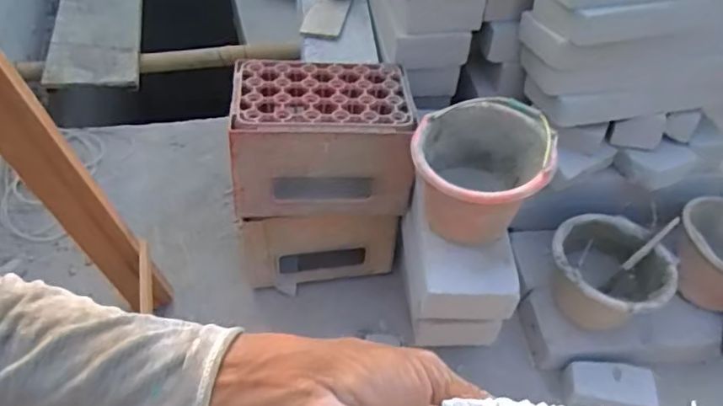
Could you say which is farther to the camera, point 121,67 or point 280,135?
point 121,67

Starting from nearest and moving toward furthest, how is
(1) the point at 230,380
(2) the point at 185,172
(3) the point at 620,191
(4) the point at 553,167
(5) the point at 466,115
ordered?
(1) the point at 230,380 < (4) the point at 553,167 < (5) the point at 466,115 < (3) the point at 620,191 < (2) the point at 185,172

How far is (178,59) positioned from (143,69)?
0.151m

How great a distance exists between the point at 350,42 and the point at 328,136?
526 mm

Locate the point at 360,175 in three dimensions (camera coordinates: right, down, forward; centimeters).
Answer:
(-0.3, -6.7, 145.9)

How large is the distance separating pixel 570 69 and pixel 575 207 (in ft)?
1.363

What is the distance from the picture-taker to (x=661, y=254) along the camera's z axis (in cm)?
152.1

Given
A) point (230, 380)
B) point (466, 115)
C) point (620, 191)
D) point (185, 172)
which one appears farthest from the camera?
point (185, 172)

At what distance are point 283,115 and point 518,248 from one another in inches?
32.47

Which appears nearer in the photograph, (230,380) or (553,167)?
(230,380)

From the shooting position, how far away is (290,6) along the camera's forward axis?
2787mm

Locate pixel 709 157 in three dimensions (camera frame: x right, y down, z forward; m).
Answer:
(0.994, -0.129, 1.692)

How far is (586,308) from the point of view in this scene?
5.289ft

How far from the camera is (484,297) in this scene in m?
1.302

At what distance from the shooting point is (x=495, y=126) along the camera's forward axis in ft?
4.370

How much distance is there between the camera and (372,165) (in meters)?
1.432

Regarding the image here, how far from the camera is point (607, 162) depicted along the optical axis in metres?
1.664

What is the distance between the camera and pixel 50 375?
320 mm

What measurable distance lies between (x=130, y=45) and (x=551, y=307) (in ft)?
6.442

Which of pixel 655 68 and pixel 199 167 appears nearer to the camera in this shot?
pixel 655 68

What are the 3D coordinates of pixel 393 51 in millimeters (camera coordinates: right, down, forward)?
(86, -410, 1607)

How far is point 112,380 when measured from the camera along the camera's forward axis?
31.7 centimetres

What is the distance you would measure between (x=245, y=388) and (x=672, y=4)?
146.4cm
